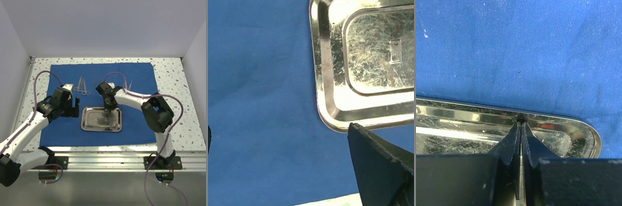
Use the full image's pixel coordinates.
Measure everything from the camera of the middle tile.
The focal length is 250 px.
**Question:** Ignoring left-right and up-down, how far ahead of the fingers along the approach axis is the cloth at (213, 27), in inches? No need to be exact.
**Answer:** 5 in more.

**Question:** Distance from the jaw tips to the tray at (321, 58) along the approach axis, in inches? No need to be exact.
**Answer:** Something like 5 in.

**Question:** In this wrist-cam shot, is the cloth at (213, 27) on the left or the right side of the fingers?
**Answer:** From what I can see, left.

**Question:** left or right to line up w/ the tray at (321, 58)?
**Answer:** The tray at (321, 58)? right.

